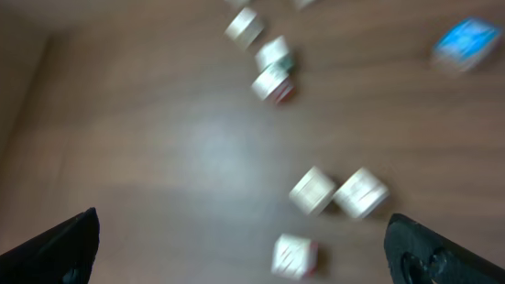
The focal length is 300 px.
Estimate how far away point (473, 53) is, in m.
0.265
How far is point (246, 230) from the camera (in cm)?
34.0
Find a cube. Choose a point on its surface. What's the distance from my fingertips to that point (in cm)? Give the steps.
Where the fingertips would meet: at (241, 227), depth ≈ 9.5 cm
Cube: at (311, 195), depth ≈ 28.8 cm
Forward = object depth - fingertip depth = 28.8 - 9.5 = 19.3 cm
Right of the fingertips ≈ 6.7 cm
Down from the fingertips ≈ 4.0 cm
Distance = √(forward² + right² + down²) = √(19.3² + 6.7² + 4.0²) = 20.8 cm
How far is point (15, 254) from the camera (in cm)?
6.5
